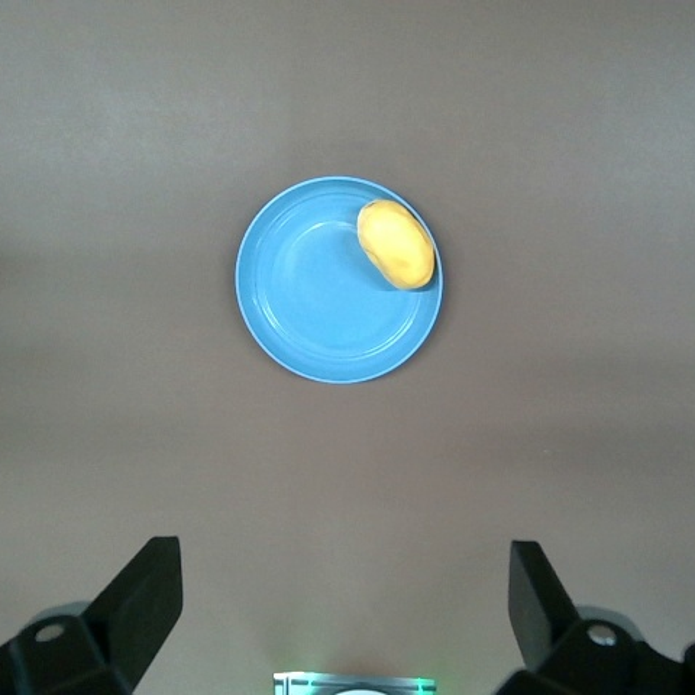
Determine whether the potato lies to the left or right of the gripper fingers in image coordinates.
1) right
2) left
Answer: 1
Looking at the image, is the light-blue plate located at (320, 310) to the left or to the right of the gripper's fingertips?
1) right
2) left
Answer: 2
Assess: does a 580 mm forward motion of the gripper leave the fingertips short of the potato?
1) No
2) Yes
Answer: 1
